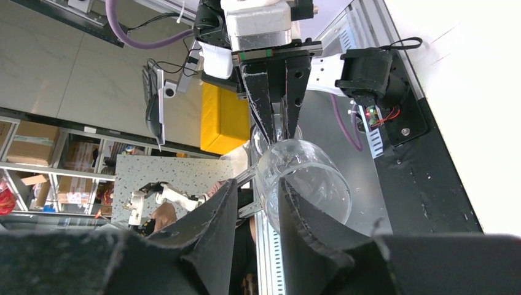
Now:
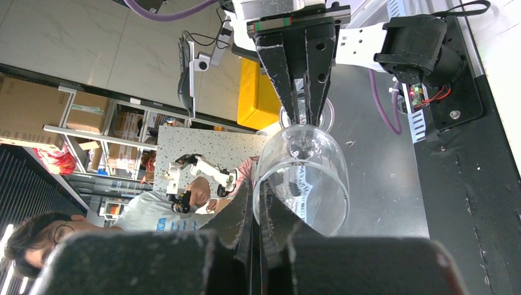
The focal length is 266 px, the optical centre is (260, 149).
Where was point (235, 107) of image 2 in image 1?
[198, 133]
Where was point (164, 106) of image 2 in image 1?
[122, 134]
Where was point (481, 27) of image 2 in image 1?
[418, 59]
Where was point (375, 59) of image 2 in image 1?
[336, 85]
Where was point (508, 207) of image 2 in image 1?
[455, 209]
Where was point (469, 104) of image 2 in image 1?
[415, 122]
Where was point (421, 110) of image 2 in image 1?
[377, 129]
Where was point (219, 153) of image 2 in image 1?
[182, 180]
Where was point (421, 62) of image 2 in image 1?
[375, 87]
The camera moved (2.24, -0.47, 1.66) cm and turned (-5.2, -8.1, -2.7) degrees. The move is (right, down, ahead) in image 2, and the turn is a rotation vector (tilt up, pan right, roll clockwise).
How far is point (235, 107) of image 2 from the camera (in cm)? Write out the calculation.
In image 1: (198, 133)
Lens distortion: small
With the camera's turn undone = (198, 133) rotated by (5.2, 8.1, 2.7) degrees = (238, 107)
Disparity in x = 238 − 235 = 3 px, too small to triangulate
Depth by eye ≈ 287.0 cm
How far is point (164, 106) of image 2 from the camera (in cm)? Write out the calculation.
In image 1: (122, 134)
Lens distortion: small
With the camera's turn undone = (122, 134) rotated by (5.2, 8.1, 2.7) degrees = (167, 106)
Disparity in x = 167 − 164 = 3 px, too small to triangulate
Depth by eye ≈ 255.5 cm
